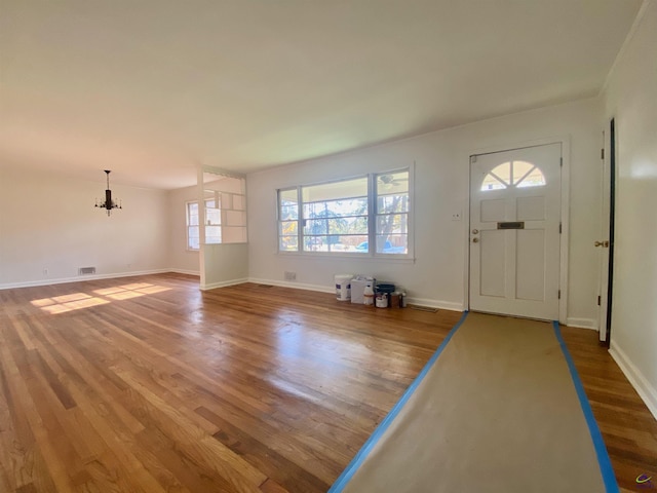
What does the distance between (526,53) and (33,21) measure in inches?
137

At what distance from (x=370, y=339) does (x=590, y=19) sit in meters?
2.93

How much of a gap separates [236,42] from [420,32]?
4.31 feet

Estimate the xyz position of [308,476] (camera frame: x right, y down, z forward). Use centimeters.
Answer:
(-9, 102, 122)

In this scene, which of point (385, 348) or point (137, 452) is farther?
point (385, 348)

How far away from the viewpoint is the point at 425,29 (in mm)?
1898

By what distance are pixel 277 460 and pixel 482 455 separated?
38.5 inches

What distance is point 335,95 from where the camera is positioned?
2.76 metres

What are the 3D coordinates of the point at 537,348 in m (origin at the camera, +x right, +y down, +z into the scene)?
(1.87, 0.91, 2.46)

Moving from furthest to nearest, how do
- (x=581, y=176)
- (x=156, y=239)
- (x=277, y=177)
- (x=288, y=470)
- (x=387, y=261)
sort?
(x=156, y=239) → (x=277, y=177) → (x=387, y=261) → (x=581, y=176) → (x=288, y=470)

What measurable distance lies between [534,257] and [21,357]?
17.2 ft

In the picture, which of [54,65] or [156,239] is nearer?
[54,65]

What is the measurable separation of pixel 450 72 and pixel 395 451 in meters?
2.82

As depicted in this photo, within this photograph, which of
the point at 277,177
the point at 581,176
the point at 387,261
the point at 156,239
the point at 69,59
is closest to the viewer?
the point at 69,59

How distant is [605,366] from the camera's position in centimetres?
213

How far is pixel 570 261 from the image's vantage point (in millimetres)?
3045

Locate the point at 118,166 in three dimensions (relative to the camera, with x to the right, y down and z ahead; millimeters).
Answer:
(-4113, -1559, 5395)

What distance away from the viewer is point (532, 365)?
2184 mm

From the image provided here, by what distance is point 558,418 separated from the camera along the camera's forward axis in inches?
61.9

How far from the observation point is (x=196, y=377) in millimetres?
2082

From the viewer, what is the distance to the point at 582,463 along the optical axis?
4.12 ft

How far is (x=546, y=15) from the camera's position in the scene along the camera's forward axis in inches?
70.7

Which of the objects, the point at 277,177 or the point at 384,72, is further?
the point at 277,177
